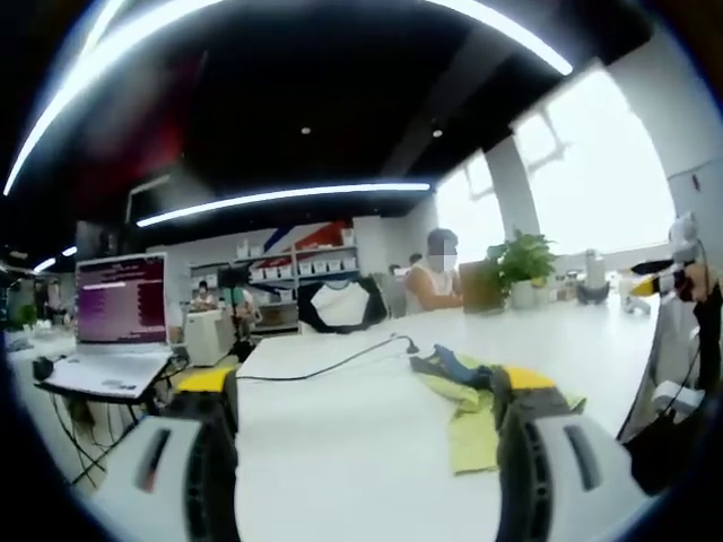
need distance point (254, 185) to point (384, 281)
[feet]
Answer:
9.6 feet
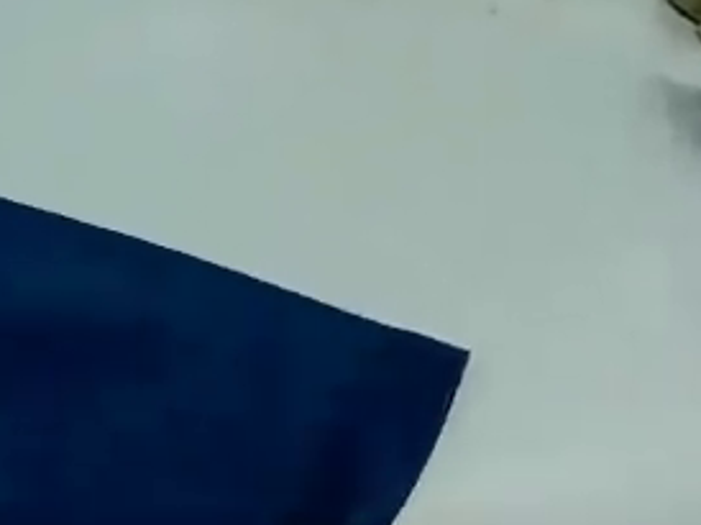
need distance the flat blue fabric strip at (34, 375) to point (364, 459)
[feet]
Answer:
0.3 feet
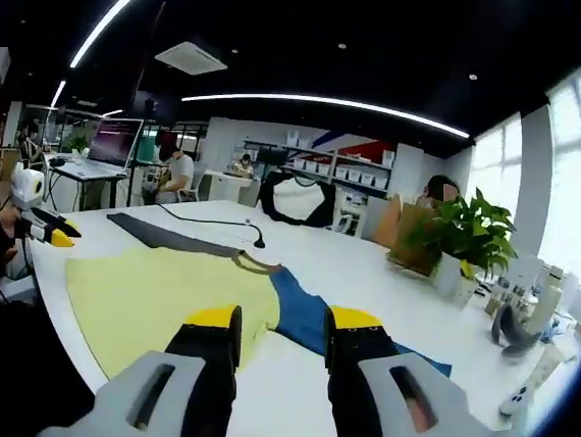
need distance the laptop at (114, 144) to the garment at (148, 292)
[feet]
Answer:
2.7 feet
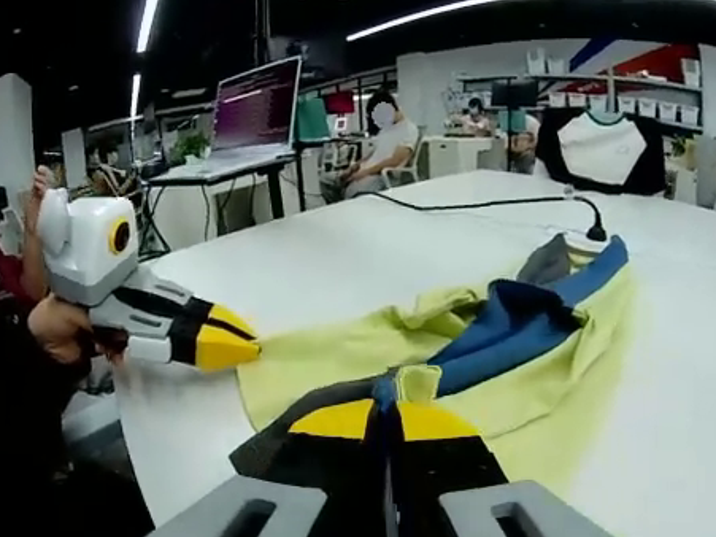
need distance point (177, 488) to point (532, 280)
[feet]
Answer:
1.1 feet
